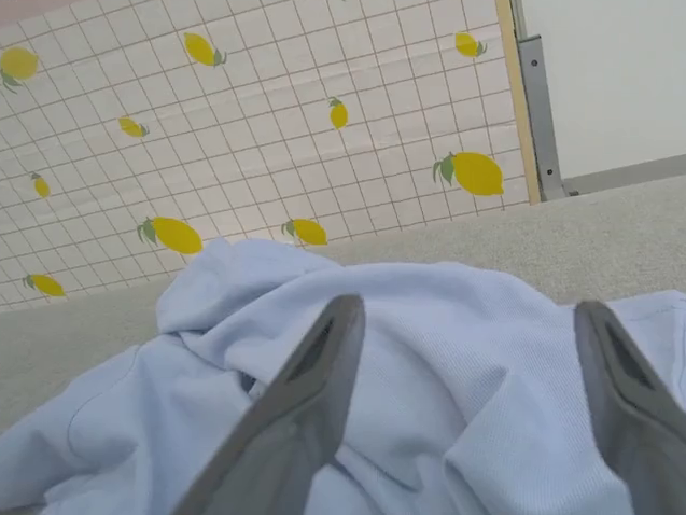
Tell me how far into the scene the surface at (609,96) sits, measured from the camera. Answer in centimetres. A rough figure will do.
93
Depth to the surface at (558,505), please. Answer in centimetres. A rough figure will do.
15
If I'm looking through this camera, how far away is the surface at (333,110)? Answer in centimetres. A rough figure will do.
89
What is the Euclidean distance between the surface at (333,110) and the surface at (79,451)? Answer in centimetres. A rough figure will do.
72
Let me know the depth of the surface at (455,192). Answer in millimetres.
920
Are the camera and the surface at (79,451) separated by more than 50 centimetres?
No.
